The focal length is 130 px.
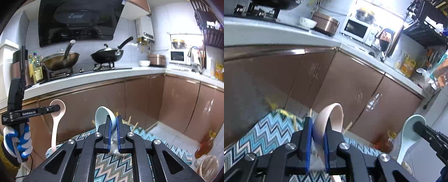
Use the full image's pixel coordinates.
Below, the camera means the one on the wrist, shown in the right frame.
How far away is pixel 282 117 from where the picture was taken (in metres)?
0.505

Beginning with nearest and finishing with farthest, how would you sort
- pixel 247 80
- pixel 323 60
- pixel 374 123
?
pixel 247 80 < pixel 323 60 < pixel 374 123

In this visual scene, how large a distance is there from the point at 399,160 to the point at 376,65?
0.965 m

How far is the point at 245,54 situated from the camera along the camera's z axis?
23.0 cm

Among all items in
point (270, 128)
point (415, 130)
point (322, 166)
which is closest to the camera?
point (415, 130)

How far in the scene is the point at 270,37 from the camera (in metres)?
0.274

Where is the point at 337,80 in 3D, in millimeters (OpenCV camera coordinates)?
(12, -97, 1170)

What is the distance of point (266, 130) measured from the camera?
0.409 m

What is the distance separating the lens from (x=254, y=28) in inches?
8.25

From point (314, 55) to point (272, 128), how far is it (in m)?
0.411

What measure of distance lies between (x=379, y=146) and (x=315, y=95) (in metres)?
0.798

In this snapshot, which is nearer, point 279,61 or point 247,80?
point 247,80

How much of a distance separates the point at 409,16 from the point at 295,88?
1.609m

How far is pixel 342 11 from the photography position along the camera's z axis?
1.460 meters

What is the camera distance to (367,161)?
7.4 cm

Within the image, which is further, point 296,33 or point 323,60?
point 323,60

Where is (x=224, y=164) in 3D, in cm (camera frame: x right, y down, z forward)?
(-28.3, 20.3, 21.2)

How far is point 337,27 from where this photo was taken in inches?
55.30

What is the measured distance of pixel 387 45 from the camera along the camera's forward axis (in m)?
1.338

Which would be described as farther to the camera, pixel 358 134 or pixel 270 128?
pixel 358 134

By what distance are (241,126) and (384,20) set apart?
1753 millimetres

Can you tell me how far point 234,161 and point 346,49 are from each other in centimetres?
105.8

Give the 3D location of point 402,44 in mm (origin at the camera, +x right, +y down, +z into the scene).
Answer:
(850, -558, 1417)
